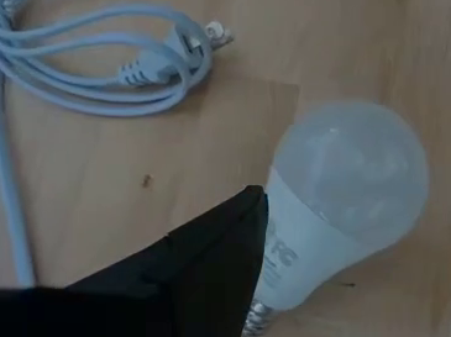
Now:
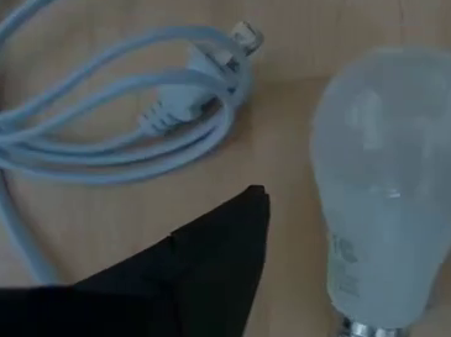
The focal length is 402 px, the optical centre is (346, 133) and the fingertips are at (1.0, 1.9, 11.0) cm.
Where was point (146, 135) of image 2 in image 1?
[119, 83]
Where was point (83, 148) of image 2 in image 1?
[68, 78]
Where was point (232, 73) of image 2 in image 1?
[200, 57]
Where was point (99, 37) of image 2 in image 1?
out of view
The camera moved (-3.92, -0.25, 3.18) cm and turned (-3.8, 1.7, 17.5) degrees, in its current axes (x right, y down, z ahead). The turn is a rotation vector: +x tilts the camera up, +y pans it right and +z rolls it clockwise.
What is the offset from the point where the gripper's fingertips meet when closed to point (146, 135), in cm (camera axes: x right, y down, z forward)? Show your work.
In image 1: (119, 83)
Lens distortion: small
Without the rotation = (119, 83) rotated by (3.8, -1.7, -17.5) degrees = (93, 129)
Parallax in x = 93 − 146 = -53 px
Pixels from centre = 93 − 346 = -253 px
Depth = (focal length × move right − pixels from centre × move ahead) ÷ parallax = (402 × (-3.92) − (-253) × 3.18) ÷ (-53) = (-1575.84 − (-804.54)) ÷ (-53) = -771.3 ÷ (-53) = 14.6 cm
Right of the camera = (x − centre x) × depth ÷ focal length = (146 − 346) × 14.6 ÷ 402 = -7.3 cm
Down from the camera = (y − centre y) × depth ÷ focal length = (135 − 133) × 14.6 ÷ 402 = 0.1 cm
Offset = (right, down, depth) − fingertips = (-7.3, 0.1, 14.6) − (1.0, 1.9, 11.0) = (-8.3, -1.8, 3.6) cm
Would the fingertips close on that exact spot? no
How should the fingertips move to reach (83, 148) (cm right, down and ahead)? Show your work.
In image 1: (68, 78)
Lens distortion: small
Without the rotation = (68, 78) rotated by (3.8, -1.7, -17.5) degrees = (41, 140)
Parallax in x = 41 − 83 = -42 px
Pixels from centre = 41 − 346 = -305 px
Depth = (focal length × move right − pixels from centre × move ahead) ÷ parallax = (402 × (-3.92) − (-305) × 3.18) ÷ (-42) = (-1575.84 − (-969.9)) ÷ (-42) = -605.94 ÷ (-42) = 14.4 cm
Right of the camera = (x − centre x) × depth ÷ focal length = (83 − 346) × 14.4 ÷ 402 = -9.4 cm
Down from the camera = (y − centre y) × depth ÷ focal length = (148 − 133) × 14.4 ÷ 402 = 0.5 cm
Offset = (right, down, depth) − fingertips = (-9.4, 0.5, 14.4) − (1.0, 1.9, 11.0) = (-10.4, -1.4, 3.4) cm
Would the fingertips close on that exact spot? no
